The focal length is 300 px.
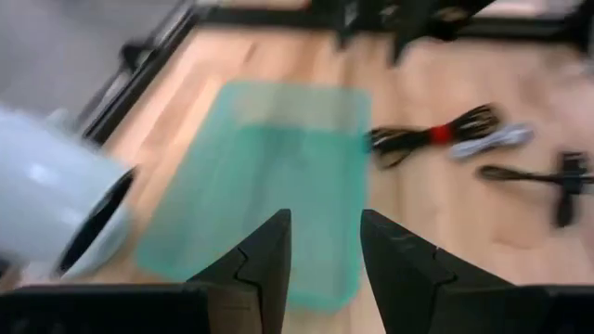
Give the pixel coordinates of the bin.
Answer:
[324,250]

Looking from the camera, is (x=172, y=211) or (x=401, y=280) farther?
(x=172, y=211)

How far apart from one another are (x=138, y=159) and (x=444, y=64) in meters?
0.509

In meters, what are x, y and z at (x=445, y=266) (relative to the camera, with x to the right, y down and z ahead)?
(0.031, 0.021, 0.065)

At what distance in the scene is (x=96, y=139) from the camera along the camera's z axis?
411 mm

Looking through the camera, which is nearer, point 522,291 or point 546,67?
point 522,291

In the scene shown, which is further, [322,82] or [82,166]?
[322,82]

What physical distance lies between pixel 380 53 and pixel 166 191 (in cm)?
43.1

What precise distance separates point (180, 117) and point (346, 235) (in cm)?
30.1

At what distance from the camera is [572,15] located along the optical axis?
1.764ft

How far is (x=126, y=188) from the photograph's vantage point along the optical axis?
0.989 ft

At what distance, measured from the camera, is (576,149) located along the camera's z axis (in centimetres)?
38.9

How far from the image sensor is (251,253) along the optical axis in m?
0.071

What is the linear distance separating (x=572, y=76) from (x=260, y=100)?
1.675 ft

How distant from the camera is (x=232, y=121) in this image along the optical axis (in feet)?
1.438

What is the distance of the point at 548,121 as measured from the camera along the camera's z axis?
0.425 metres

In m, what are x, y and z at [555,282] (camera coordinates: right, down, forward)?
(0.248, 0.109, 0.288)

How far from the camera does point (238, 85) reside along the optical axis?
49.3cm
